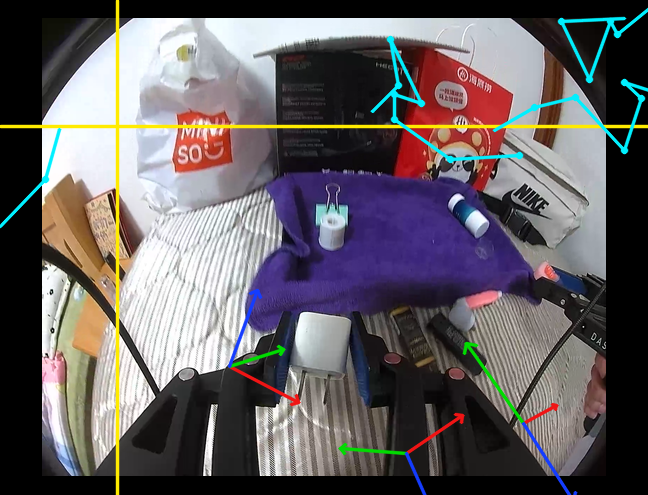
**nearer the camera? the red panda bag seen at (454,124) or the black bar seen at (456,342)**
the black bar

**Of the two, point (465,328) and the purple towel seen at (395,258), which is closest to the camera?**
point (465,328)

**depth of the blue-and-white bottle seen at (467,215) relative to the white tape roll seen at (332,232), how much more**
4.7 cm

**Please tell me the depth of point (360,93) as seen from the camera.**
24.9 cm

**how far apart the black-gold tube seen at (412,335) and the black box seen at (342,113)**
31.4 cm

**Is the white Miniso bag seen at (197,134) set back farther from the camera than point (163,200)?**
no

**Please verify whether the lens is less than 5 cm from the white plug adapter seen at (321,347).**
no

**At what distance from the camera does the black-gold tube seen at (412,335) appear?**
17.5 cm

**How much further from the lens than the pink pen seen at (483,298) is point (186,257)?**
4.5 cm

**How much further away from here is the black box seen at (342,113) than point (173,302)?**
7.7 cm

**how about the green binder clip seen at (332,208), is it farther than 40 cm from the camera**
no

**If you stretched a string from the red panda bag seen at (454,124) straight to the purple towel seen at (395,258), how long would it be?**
27.8 cm

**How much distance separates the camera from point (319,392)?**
15.1 cm

